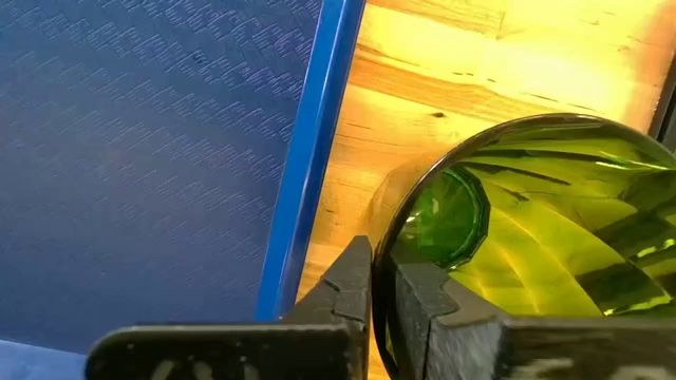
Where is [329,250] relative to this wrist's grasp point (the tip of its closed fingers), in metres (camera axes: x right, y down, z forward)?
(-0.020, 0.016, 0.090)

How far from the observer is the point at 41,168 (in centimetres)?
18.6

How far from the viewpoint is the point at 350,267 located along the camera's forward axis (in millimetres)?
81

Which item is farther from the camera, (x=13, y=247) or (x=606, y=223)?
(x=13, y=247)

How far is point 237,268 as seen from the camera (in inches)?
7.77

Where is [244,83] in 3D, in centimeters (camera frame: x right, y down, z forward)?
(-5.4, -5.8, 18.6)

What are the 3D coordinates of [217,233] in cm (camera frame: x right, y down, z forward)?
(-7.3, 2.4, 19.5)

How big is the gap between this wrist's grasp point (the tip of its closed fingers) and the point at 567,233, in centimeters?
7.6

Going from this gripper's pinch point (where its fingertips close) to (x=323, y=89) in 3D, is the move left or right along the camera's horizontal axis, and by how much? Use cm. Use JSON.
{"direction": "left", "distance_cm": 2.1}

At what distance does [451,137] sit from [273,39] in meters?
0.11

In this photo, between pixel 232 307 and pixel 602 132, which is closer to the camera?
pixel 602 132

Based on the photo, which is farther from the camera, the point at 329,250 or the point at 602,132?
the point at 329,250

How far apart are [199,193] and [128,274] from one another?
2.48 inches

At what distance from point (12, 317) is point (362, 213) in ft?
0.68

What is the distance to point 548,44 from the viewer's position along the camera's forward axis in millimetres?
192

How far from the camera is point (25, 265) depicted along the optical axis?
191 mm

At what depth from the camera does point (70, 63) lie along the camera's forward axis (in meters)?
0.18

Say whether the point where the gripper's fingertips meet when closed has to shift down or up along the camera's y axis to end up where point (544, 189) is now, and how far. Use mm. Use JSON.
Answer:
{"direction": "up", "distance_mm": 19}

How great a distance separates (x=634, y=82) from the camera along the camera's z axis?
19.7 cm

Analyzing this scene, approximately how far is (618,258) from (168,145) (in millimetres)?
211

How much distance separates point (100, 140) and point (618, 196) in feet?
0.79

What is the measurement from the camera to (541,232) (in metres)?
0.13

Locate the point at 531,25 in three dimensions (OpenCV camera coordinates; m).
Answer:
(0.105, -0.093, 0.191)

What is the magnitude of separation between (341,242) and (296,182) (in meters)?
0.05

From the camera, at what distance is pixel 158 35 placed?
0.18 meters
